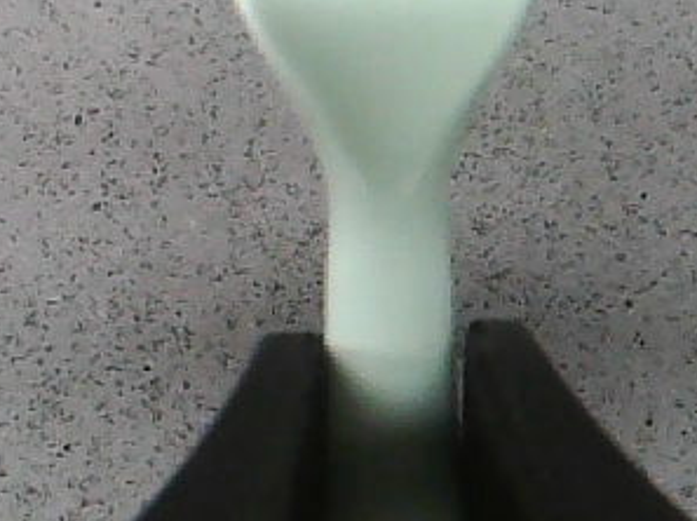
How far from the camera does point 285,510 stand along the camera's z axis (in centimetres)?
8.7

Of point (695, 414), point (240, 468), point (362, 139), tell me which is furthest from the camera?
point (695, 414)

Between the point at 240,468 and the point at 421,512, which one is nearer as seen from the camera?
the point at 240,468

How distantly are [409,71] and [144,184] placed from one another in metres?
0.25

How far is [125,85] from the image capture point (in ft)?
1.18

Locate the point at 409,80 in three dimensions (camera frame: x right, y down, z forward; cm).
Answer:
(0.6, -1.8, 11.5)

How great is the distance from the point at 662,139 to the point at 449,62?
0.799 ft

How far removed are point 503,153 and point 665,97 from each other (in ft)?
0.17

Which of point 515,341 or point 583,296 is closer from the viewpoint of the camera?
point 515,341

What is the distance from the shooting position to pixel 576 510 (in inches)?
3.35

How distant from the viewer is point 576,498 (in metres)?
0.09

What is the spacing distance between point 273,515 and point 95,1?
306mm

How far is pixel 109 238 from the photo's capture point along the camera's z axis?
354mm

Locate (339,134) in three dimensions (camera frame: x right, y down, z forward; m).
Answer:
(-0.001, -0.012, 0.113)

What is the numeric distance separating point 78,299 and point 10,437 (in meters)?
0.04

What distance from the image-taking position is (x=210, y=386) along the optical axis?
1.132 feet

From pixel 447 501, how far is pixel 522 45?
0.26 m

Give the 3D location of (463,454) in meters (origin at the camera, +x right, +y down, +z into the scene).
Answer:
(0.011, 0.018, 0.115)

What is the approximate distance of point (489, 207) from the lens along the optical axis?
1.132ft

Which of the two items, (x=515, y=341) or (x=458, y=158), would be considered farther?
(x=458, y=158)

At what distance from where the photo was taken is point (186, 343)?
34.7 centimetres

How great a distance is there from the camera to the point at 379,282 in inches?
4.49

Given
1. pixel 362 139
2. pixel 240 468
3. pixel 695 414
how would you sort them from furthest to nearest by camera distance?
pixel 695 414
pixel 362 139
pixel 240 468
